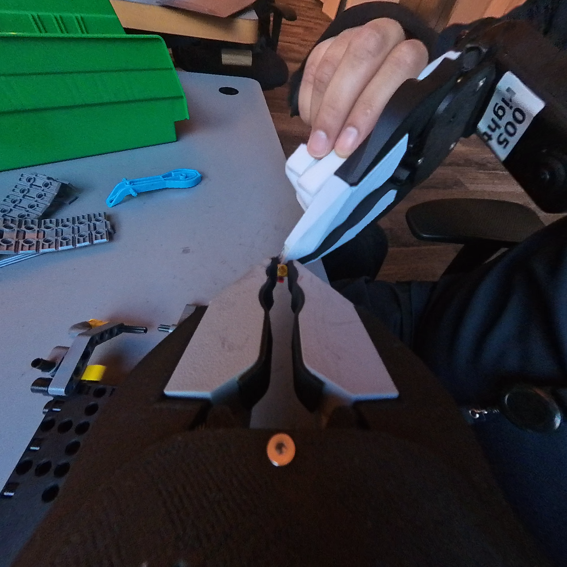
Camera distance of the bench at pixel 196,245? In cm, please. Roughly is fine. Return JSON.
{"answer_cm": 22}
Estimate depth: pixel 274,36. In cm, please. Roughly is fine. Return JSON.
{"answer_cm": 127}
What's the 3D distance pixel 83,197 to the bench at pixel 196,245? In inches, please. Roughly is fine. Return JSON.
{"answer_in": 5}
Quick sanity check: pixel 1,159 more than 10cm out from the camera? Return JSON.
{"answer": true}
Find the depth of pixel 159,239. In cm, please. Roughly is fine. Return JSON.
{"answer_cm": 22}
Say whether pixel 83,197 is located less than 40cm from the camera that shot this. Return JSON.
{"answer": true}
